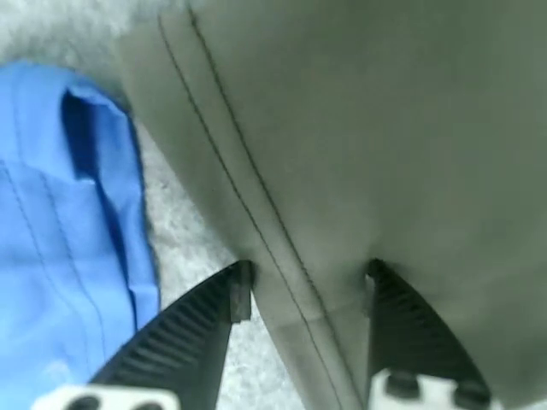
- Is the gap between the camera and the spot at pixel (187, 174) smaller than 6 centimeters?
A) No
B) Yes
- A)
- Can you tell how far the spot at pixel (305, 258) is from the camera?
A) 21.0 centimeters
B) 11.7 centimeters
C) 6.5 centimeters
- B)
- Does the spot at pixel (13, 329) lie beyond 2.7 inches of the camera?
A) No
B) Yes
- B)
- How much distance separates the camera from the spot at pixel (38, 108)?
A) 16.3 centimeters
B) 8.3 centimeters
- B)
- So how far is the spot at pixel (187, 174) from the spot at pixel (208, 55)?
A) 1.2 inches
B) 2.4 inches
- A)
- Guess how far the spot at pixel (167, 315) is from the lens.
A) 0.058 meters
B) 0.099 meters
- B)
